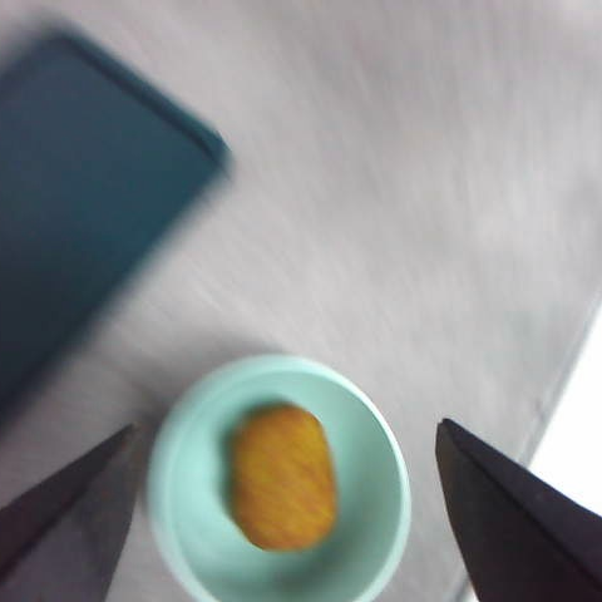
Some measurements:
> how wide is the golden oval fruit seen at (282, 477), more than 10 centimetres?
no
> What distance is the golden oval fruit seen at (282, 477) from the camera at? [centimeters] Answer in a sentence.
Seen from the camera, the golden oval fruit seen at (282, 477) lies at a depth of 28.1 centimetres.
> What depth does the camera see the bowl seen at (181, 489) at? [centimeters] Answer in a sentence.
Along the camera's viewing axis, the bowl seen at (181, 489) is 29.6 centimetres out.
